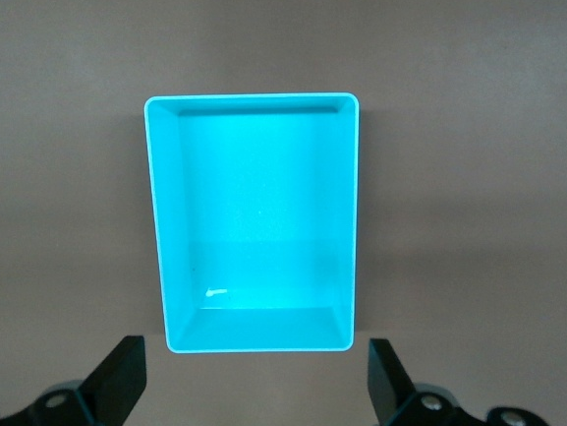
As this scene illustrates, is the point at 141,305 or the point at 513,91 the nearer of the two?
the point at 513,91

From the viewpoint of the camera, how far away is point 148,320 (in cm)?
58.1

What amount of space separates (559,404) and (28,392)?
84.7cm

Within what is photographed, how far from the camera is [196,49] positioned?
0.49 meters

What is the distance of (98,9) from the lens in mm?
485

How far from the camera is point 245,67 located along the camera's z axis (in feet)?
1.64

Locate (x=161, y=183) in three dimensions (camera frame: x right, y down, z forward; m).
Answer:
(-0.146, -0.036, 0.457)

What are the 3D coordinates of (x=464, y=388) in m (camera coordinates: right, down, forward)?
(0.286, 0.277, 0.599)

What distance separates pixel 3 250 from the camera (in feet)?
1.83

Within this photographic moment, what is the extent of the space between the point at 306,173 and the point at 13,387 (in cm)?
57.3

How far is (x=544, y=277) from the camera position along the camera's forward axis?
0.56 m

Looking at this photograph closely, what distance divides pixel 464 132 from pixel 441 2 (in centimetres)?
17.0

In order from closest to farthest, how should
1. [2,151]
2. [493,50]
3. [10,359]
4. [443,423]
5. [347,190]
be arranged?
[443,423] → [347,190] → [493,50] → [2,151] → [10,359]

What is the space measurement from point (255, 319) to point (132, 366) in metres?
0.42

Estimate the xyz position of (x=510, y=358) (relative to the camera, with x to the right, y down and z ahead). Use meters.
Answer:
(0.353, 0.226, 0.587)

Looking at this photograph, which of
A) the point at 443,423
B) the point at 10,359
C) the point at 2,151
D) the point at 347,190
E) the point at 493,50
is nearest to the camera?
the point at 443,423

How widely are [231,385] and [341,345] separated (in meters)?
0.22

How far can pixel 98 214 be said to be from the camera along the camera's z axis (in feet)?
1.79

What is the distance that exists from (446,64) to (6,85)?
58.9cm

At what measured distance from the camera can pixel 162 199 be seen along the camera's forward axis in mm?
460

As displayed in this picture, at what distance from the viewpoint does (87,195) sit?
53.9 centimetres

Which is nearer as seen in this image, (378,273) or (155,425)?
(378,273)
